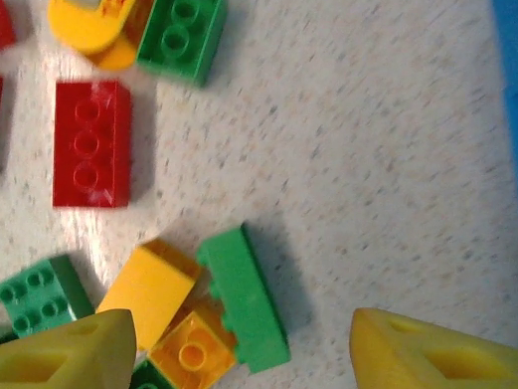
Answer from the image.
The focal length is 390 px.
Question: Gripper yanks the red oblong brick seen at column 92, row 143 sideways, camera view: which way does it go, right or left?
Answer: right

Question: Scanning the image left to right, which of the yellow brick seen at column 147, row 293 or the green oblong brick seen at column 245, row 295 would the arm reach last?
Answer: the green oblong brick

Question: Suppose the green oblong brick seen at column 245, row 295 is rotated so it points at the yellow brick seen at column 147, row 293. Does it then point left or right in the camera's view?
Answer: left

Question: Sweeping the smaller green brick seen at column 182, row 25 closer to the red oblong brick seen at column 92, row 143: fingers go on which side of the smaller green brick seen at column 182, row 25, left or right, in the camera view?
Answer: right

Question: If this image were a map with north pointing down, which of the red oblong brick seen at column 92, row 143 or the smaller green brick seen at column 182, row 25 would lie further north?
Answer: the red oblong brick

